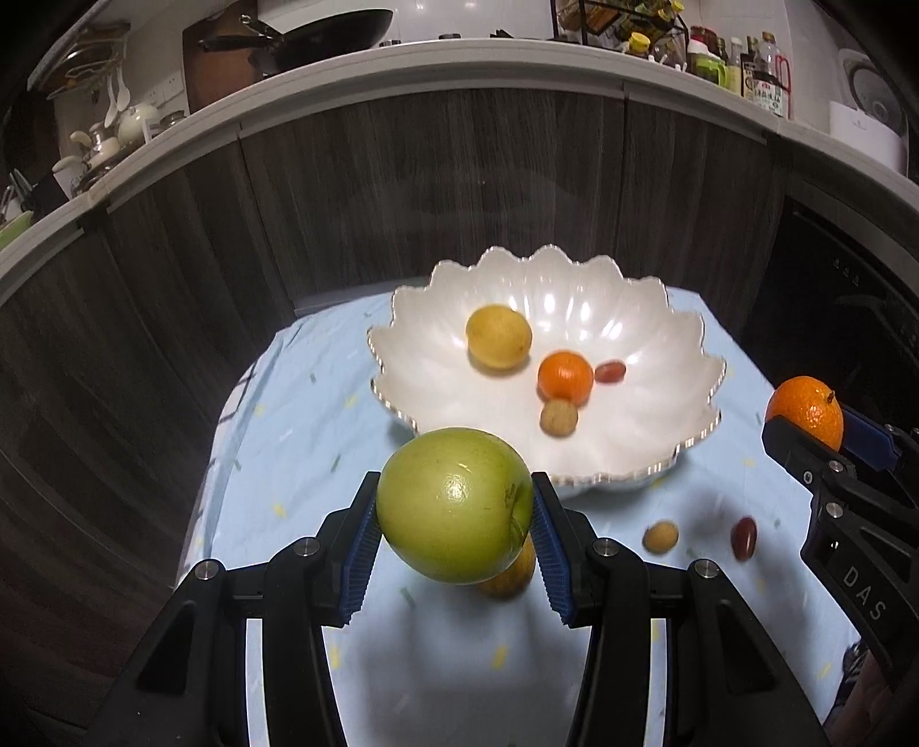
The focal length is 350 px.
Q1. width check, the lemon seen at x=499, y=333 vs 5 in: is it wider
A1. no

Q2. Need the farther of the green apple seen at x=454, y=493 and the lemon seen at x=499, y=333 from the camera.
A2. The lemon is deeper.

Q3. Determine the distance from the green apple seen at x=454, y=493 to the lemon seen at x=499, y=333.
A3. ~21.2 cm

